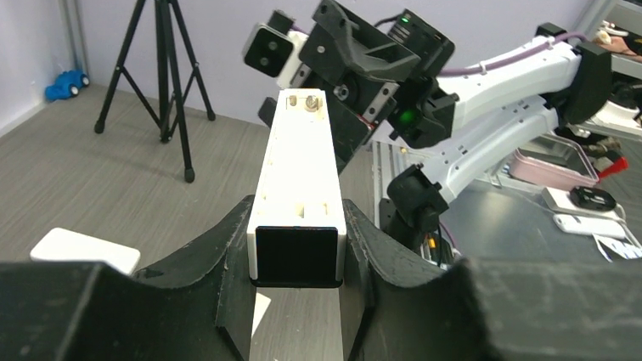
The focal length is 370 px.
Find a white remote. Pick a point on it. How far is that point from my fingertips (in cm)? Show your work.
Where the fingertips would meet: at (294, 203), depth ≈ 14.9 cm
White remote: at (581, 225), depth ≈ 76.8 cm
Ahead = object depth − fingertip depth = 76.8 − 14.9 = 61.9 cm
Right of the fingertips ≈ 59.4 cm
Down from the fingertips ≈ 12.5 cm
Total distance = √(ahead² + right² + down²) = √(61.9² + 59.4² + 12.5²) = 86.7 cm
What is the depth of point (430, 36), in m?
0.359
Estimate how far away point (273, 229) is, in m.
0.108
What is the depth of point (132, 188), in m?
0.635
